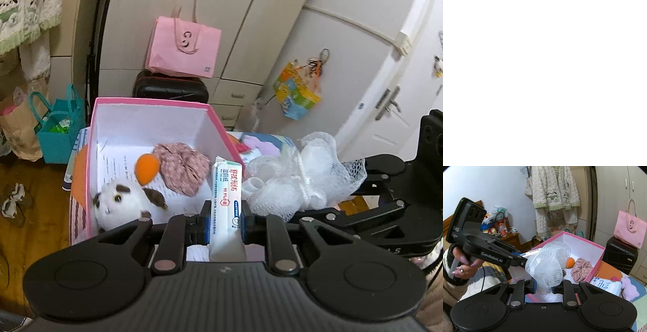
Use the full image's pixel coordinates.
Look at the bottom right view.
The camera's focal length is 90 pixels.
[INFO] the tissue pack at <607, 284> distance from viewpoint: 24.0 centimetres
[INFO] camera depth of the surface at <553, 281>: 8.9 centimetres
[INFO] Euclidean distance the tissue pack at <607, 284> to the surface at <615, 196>: 84.4 centimetres
[INFO] real distance the surface at <608, 263> to the surface at <553, 281>: 91.7 centimetres
